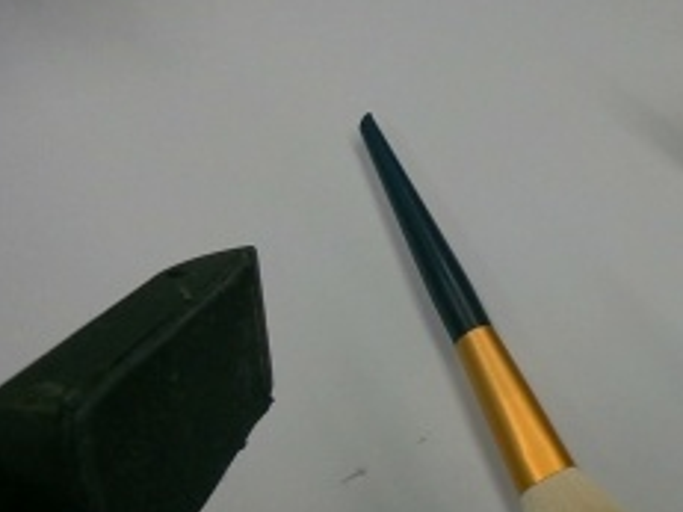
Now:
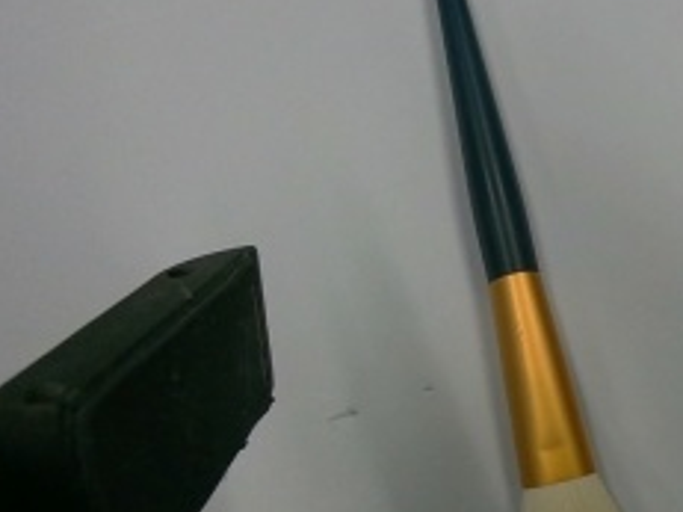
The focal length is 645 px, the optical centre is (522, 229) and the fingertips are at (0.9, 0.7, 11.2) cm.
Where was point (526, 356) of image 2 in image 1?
[497, 388]
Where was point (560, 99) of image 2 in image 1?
[478, 209]
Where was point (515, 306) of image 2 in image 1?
[480, 353]
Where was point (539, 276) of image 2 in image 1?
[493, 329]
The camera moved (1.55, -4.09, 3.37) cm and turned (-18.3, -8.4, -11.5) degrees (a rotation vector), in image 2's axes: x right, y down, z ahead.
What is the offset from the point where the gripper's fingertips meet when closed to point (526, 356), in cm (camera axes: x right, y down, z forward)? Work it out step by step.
In image 1: (497, 388)
Lens distortion: small
Without the rotation = (497, 388) rotated by (18.3, 8.4, 11.5) degrees = (581, 181)
Shift in y = 181 - 356 = -175 px
Pixels from centre = 181 - 229 = -48 px
Depth = (focal length * move down - pixels from centre * move ahead) / shift = (645 * (-4.09) - (-48) * 3.37) / (-175) = (-2638.05 - (-161.76)) / (-175) = -2476.29 / (-175) = 14.2 cm
Right of the camera = (x - centre x) * depth / focal length = (526 - 522) * 14.2 / 645 = 0.1 cm
Down from the camera = (y - centre y) * depth / focal length = (356 - 229) * 14.2 / 645 = 2.8 cm
Offset = (right, down, depth) - fingertips = (0.1, 2.8, 14.2) - (0.9, 0.7, 11.2) = (-0.8, 2.1, 3.0) cm
Between the fingers? no
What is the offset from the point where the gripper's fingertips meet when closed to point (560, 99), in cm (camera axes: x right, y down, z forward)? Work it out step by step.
In image 1: (478, 209)
Lens distortion: small
Without the rotation = (478, 209) rotated by (18.3, 8.4, 11.5) degrees = (600, -5)
Shift in y = -5 - 99 = -104 px
Pixels from centre = -5 - 229 = -234 px
Depth = (focal length * move down - pixels from centre * move ahead) / shift = (645 * (-4.09) - (-234) * 3.37) / (-104) = (-2638.05 - (-788.58)) / (-104) = -1849.47 / (-104) = 17.8 cm
Right of the camera = (x - centre x) * depth / focal length = (560 - 522) * 17.8 / 645 = 1.0 cm
Down from the camera = (y - centre y) * depth / focal length = (99 - 229) * 17.8 / 645 = -3.6 cm
Offset = (right, down, depth) - fingertips = (1.0, -3.6, 17.8) - (0.9, 0.7, 11.2) = (0.1, -4.3, 6.6) cm
Between the fingers? no
